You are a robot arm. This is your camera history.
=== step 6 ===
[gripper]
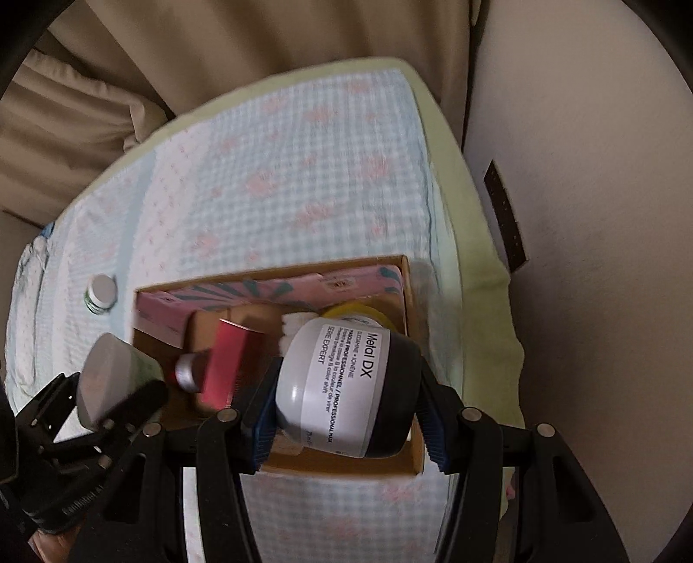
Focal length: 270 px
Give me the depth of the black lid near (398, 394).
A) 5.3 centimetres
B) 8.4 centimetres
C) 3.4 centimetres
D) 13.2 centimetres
B) 8.4 centimetres
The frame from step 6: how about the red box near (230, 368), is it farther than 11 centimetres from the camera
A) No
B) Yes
B) Yes
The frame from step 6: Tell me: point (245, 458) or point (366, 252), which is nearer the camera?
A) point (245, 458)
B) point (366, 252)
A) point (245, 458)
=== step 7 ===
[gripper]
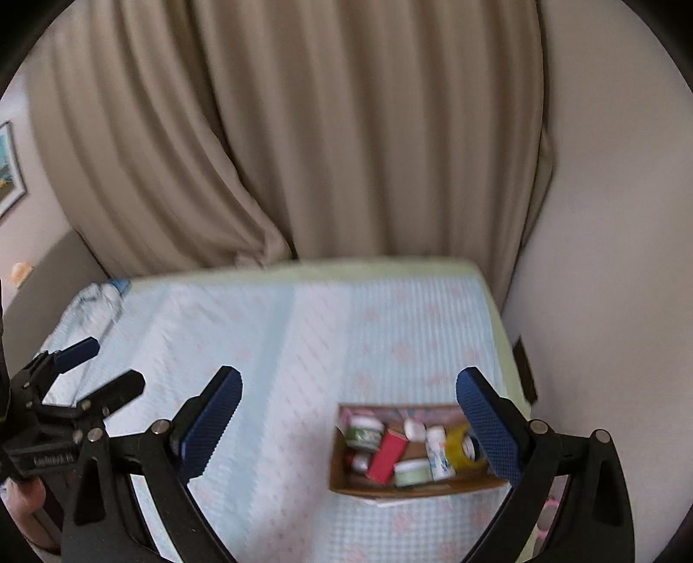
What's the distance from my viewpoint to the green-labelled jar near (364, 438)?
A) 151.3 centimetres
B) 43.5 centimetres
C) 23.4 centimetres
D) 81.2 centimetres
B) 43.5 centimetres
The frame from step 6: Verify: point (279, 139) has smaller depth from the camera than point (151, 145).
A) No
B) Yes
B) Yes
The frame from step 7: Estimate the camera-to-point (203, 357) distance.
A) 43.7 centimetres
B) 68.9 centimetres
B) 68.9 centimetres
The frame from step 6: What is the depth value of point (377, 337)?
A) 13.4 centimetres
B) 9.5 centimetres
B) 9.5 centimetres
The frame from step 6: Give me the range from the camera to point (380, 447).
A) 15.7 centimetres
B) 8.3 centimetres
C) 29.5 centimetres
B) 8.3 centimetres
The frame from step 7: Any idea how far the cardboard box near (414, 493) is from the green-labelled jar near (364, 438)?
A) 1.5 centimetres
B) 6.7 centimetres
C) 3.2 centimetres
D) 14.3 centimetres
D) 14.3 centimetres
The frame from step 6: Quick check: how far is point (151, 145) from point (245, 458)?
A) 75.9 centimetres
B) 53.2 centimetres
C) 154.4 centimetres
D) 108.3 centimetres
A) 75.9 centimetres
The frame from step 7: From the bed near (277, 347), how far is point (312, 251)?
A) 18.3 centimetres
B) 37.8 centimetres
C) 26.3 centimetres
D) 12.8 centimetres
B) 37.8 centimetres
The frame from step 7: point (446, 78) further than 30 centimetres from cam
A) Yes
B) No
A) Yes
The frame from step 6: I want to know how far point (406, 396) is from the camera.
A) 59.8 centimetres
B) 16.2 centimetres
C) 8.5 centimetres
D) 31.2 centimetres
C) 8.5 centimetres
